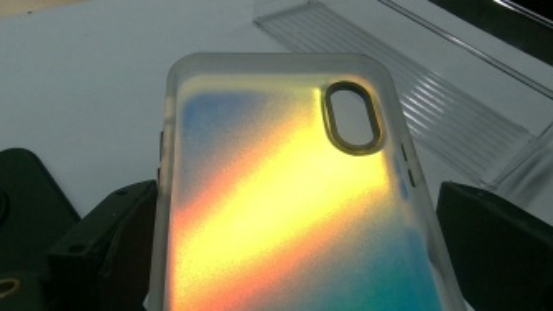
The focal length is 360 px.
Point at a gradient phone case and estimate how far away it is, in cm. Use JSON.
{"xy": [306, 305], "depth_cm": 7.6}
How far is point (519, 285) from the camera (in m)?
0.071
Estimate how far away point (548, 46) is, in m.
0.254
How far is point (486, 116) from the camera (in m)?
0.293
